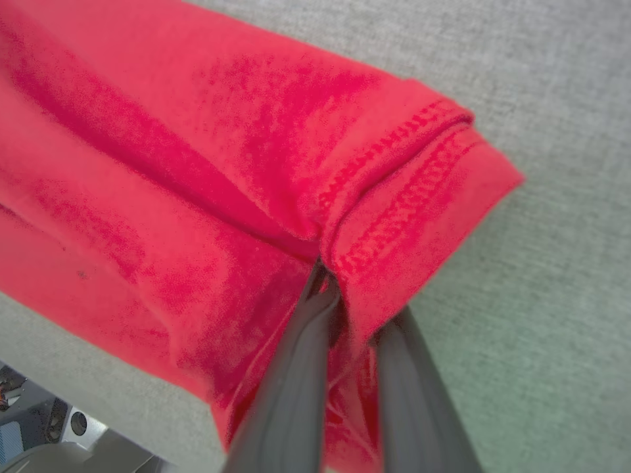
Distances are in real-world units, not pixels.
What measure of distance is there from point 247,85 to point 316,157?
3.2cm

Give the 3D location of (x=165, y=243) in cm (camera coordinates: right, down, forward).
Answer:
(-5.0, 0.2, 11.4)

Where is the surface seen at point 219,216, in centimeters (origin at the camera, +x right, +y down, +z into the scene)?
(-3.3, -0.7, 11.3)

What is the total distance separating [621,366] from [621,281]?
0.081 ft

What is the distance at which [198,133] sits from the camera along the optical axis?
108 millimetres

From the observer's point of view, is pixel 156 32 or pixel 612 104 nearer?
pixel 612 104

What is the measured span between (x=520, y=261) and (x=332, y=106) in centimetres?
7.0

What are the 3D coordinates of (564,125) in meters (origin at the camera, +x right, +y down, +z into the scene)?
(0.068, -0.030, 0.079)

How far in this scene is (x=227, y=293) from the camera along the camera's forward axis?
0.107 meters

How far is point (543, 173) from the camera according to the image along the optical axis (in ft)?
0.267

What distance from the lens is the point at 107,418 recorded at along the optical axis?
5.50 inches

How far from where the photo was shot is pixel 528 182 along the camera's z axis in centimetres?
8.2

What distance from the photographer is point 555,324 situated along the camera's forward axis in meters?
0.084

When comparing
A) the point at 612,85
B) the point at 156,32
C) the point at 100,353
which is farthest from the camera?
the point at 100,353

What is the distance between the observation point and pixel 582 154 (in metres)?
0.079

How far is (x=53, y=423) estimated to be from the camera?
1.398 ft

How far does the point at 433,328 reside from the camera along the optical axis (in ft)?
0.305

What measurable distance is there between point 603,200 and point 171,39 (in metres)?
0.138

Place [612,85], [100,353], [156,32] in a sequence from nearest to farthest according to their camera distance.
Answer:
[612,85] → [156,32] → [100,353]

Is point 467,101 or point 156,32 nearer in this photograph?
point 467,101

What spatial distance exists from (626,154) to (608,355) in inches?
2.22
